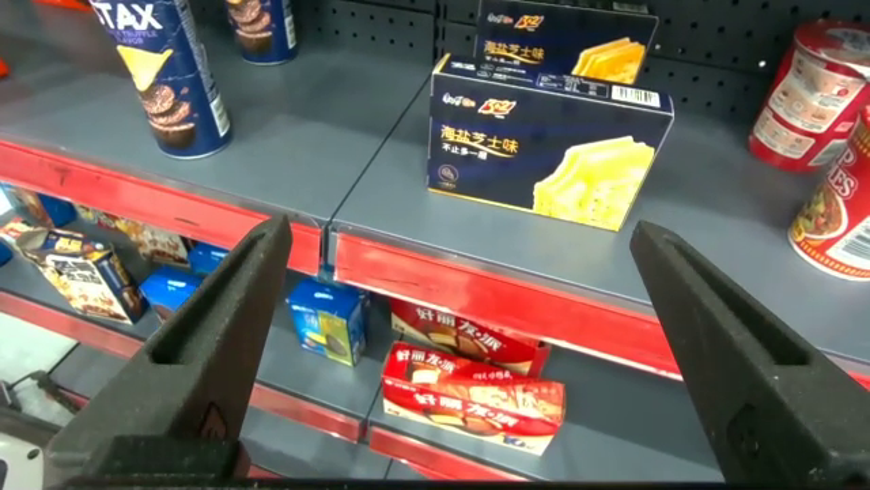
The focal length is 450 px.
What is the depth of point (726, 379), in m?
0.08
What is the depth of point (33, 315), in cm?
78.8
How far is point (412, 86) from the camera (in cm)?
50.5
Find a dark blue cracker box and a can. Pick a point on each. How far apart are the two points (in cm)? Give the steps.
Dark blue cracker box: pixel (545, 140), depth ≈ 33.5 cm
Can: pixel (150, 26), depth ≈ 31.5 cm
Difference in the image plane ≈ 29.9 cm
Depth difference = 33.5 − 31.5 = 2.0 cm
Total distance = √(difference in the image plane² + depth difference²) = √(29.9² + 2.0²) = 30.0 cm
